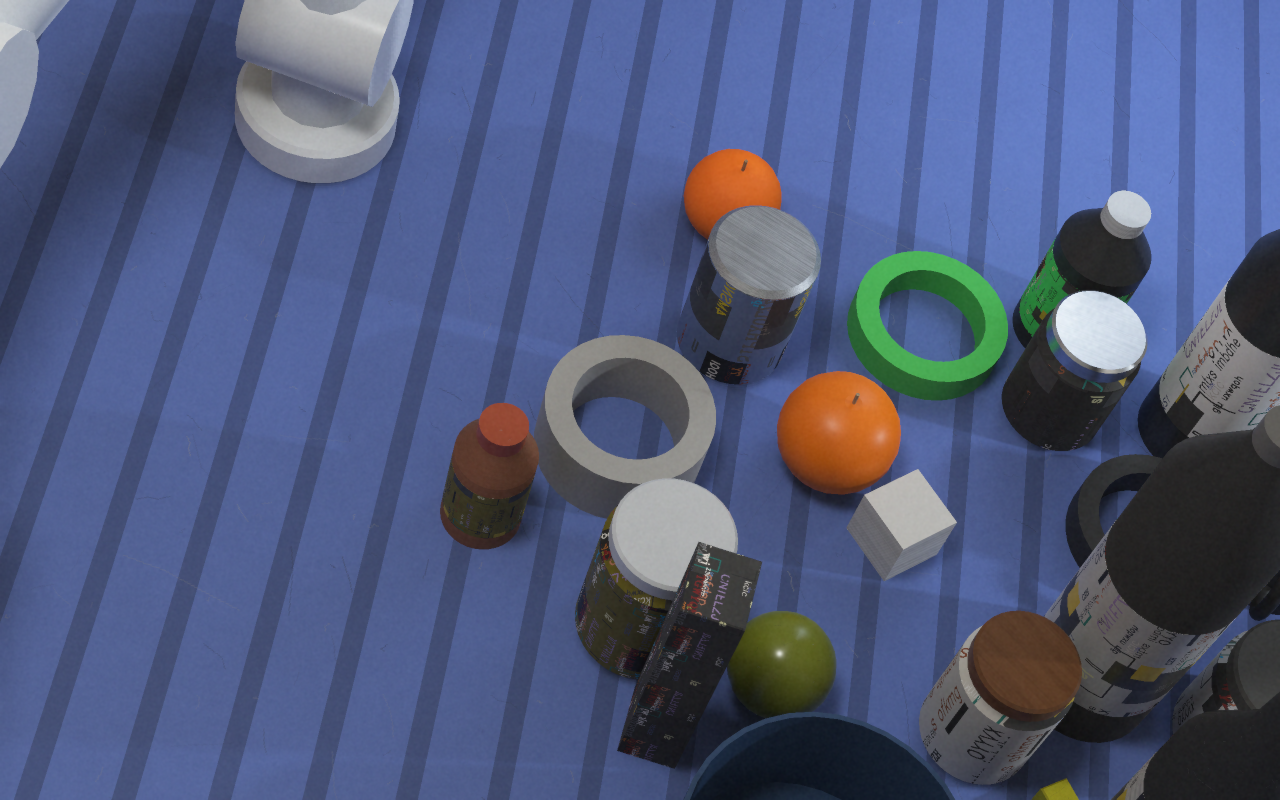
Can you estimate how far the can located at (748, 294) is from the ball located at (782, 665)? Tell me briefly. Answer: Around 0.8 feet.
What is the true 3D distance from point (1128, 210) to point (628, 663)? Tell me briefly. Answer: Around 1.5 feet, point to point.
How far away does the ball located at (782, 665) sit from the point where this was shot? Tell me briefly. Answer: Around 4.4 feet.
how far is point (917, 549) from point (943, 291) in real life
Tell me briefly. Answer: It's about 0.7 feet.
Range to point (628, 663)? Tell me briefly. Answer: Depth: 4.4 feet.
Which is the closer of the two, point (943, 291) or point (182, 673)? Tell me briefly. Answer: Going with point (182, 673).
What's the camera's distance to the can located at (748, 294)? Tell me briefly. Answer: The camera is 4.6 feet from the can located at (748, 294).
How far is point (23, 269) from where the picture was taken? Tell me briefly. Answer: I'd estimate 4.8 feet.
